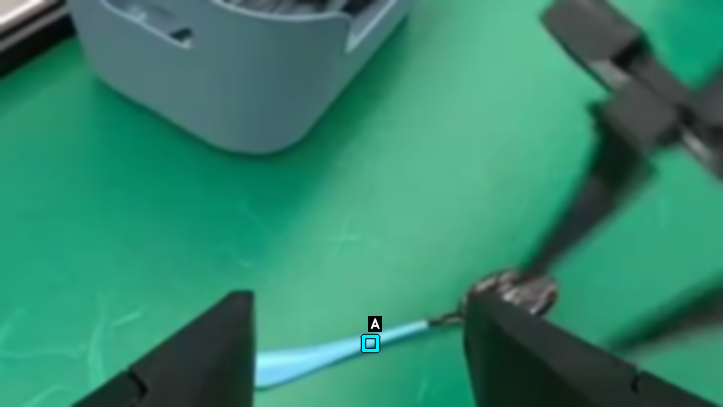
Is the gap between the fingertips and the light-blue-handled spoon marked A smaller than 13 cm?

No

